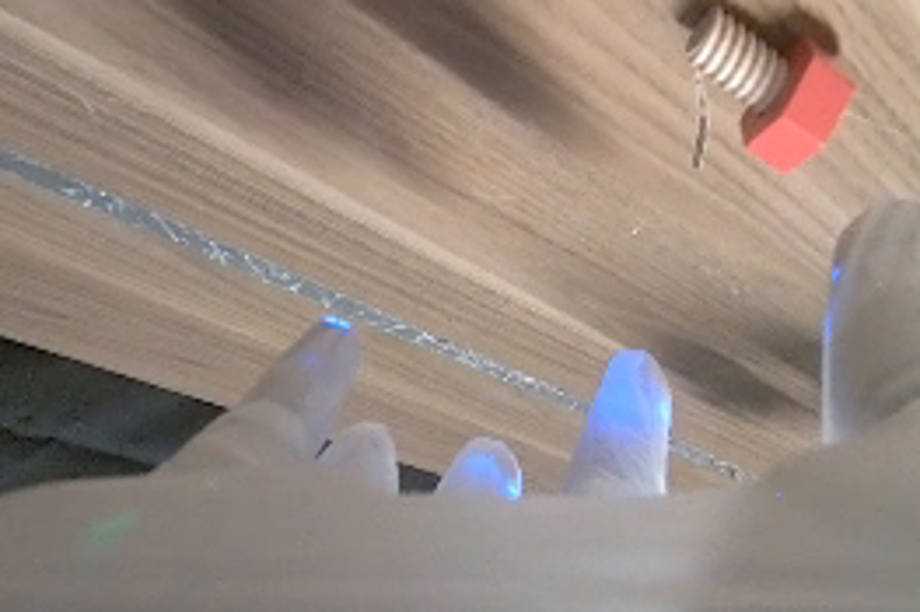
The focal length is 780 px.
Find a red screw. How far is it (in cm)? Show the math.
Location: (799, 92)
Opposite edges: (701, 24), (828, 139)
Span in the image = sqrt((828 - 701)^2 + (139 - 24)^2) = 171 px
Physical span: about 3.6 cm
Distance from the camera = focal length * physical span / span in the image = 780 * 3.6 / 171 = 16.4 cm
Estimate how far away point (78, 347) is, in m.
0.486
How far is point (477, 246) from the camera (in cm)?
28.7
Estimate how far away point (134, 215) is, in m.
0.303
